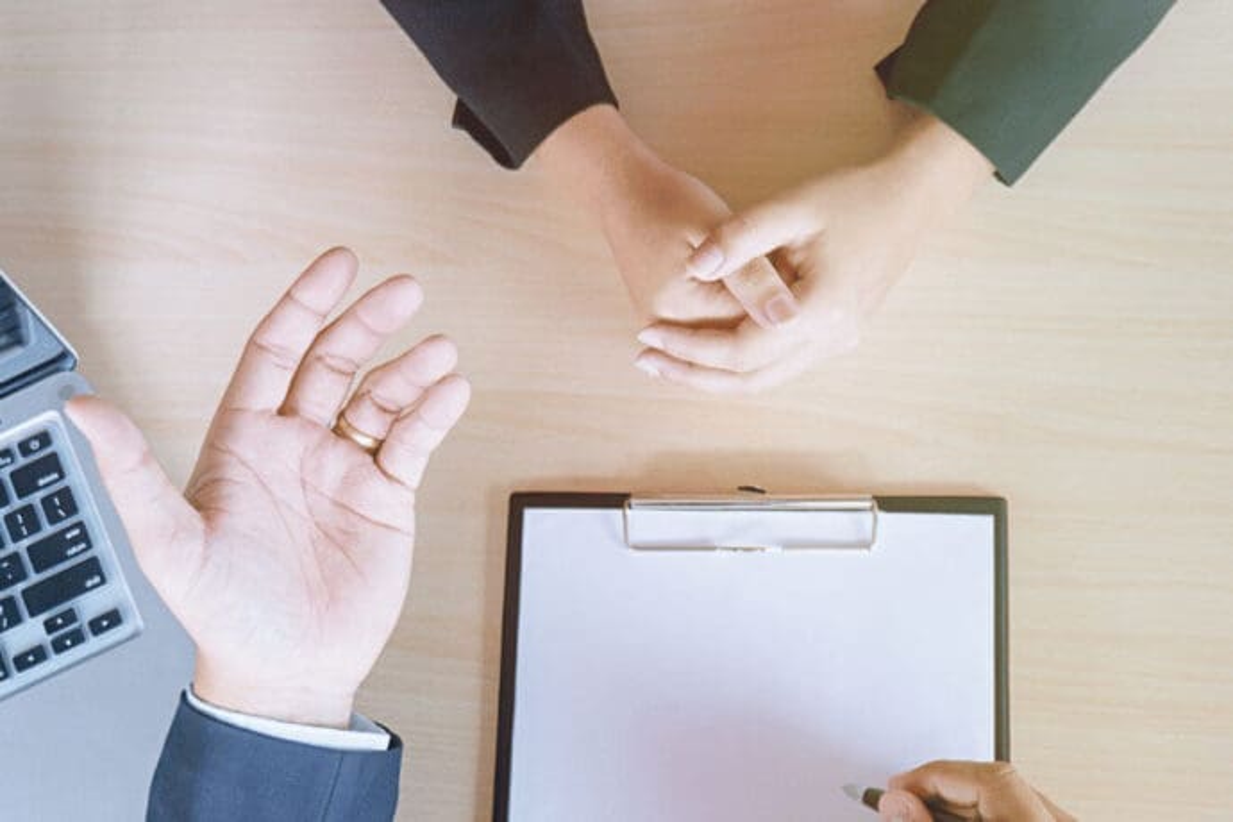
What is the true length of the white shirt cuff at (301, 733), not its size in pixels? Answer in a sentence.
I'd say 8.8 cm.

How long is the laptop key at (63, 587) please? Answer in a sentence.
My estimate is 3.8 cm.

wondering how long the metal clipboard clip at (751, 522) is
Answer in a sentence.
I'd say 11.4 cm.

